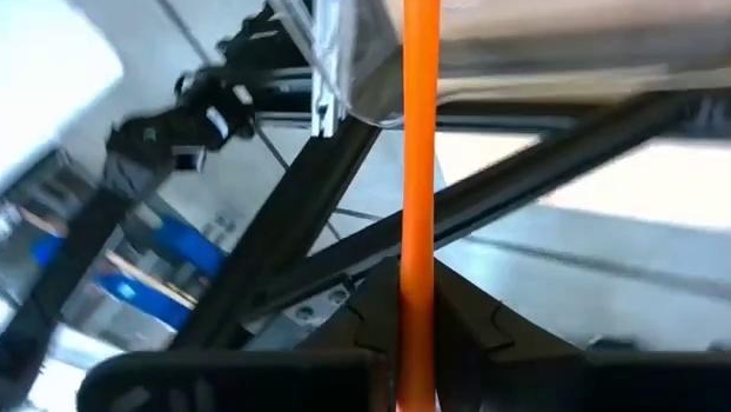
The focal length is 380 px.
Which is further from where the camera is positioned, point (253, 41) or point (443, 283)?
point (253, 41)

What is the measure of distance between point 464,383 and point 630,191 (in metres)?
0.325

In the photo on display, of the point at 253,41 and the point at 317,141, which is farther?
the point at 253,41

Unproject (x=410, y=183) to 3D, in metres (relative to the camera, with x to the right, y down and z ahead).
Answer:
(0.009, -0.005, 0.078)

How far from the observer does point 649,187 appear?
0.992ft

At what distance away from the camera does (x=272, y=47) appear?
1.303 ft

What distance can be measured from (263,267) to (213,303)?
32 mm

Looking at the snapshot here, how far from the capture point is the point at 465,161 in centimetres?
36.8

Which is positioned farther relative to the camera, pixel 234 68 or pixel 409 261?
pixel 234 68

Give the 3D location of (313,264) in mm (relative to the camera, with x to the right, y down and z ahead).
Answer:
(-27, 30, 198)

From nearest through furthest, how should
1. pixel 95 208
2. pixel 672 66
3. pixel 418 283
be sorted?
pixel 418 283 → pixel 672 66 → pixel 95 208

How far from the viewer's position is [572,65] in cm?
24.4

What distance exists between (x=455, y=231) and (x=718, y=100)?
0.496 ft

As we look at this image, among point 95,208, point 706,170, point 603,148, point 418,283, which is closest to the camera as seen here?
point 418,283

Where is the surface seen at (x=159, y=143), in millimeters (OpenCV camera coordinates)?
(-221, -67, 407)

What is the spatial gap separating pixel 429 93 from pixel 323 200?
160mm

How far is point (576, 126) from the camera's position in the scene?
0.644 ft

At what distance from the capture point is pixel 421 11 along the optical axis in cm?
7.6

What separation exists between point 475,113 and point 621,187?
140mm

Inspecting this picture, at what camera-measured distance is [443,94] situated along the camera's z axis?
1.034ft

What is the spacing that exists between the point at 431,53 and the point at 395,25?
0.696ft

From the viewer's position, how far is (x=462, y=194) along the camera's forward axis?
193 mm

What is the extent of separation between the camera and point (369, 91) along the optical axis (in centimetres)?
25.5
